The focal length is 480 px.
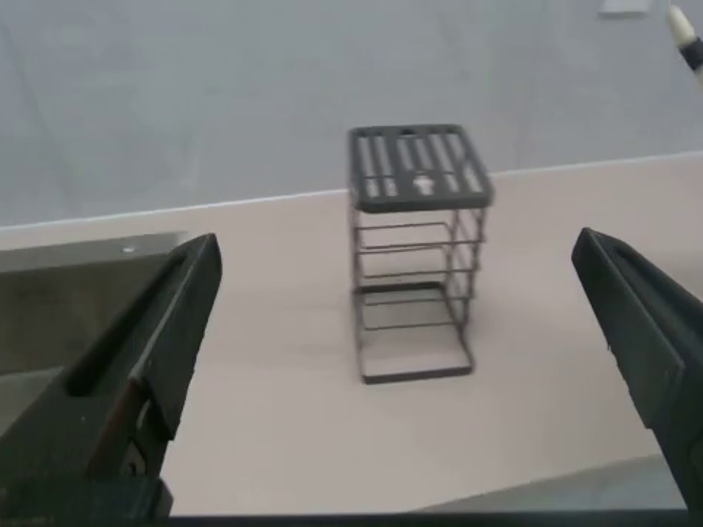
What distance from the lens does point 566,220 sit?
719mm

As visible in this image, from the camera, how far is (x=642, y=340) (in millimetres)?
95

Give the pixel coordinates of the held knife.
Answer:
[694,59]

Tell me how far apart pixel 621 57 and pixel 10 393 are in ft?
3.56

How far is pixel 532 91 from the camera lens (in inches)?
31.39

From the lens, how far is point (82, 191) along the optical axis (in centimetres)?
73.3

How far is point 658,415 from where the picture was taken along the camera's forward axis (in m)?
0.09

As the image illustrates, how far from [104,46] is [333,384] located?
0.54 metres

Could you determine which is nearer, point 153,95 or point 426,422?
point 426,422

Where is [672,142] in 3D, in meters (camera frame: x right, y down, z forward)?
(0.638, -0.240, 0.923)

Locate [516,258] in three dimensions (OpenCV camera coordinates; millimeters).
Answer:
(224, -7, 642)

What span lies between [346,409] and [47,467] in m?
0.37

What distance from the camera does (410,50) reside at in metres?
0.72

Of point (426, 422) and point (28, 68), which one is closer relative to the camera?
point (426, 422)

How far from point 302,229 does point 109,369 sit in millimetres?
628

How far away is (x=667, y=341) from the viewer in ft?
0.29

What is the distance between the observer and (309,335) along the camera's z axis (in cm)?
50.7

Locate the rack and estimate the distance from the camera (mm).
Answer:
(413, 251), 659 mm

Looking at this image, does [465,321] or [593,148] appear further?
[593,148]
